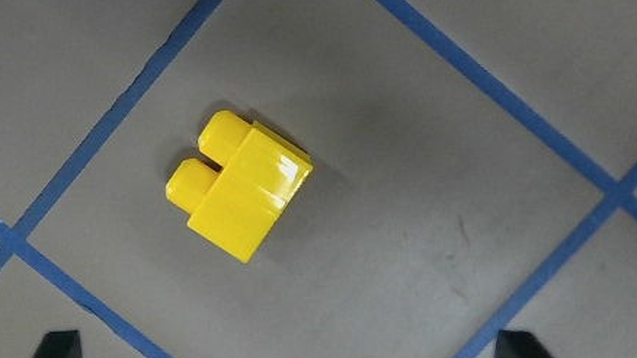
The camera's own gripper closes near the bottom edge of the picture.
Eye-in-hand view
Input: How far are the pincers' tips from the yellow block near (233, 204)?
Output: about 0.184 metres
